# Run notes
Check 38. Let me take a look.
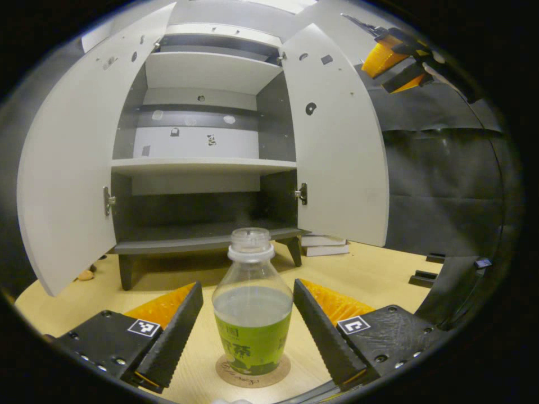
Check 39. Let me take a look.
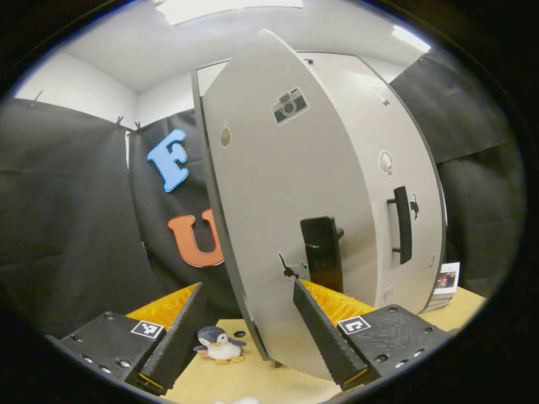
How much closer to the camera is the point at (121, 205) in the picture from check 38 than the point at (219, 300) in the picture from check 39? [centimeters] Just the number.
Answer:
46.4
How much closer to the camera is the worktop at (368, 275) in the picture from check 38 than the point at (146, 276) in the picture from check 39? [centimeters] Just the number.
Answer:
25.9
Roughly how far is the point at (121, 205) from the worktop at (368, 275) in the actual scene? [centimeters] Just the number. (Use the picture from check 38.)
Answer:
67.2
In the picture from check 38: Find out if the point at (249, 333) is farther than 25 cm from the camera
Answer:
no
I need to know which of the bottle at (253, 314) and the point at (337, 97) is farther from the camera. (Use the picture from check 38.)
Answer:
point at (337, 97)
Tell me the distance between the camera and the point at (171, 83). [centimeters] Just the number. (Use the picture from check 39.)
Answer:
91.1
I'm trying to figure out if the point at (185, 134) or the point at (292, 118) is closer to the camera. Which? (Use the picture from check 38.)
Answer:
point at (292, 118)
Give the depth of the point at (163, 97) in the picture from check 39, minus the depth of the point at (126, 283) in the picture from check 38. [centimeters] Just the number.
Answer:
62.0
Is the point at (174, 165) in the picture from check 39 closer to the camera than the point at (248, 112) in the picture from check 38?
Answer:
no
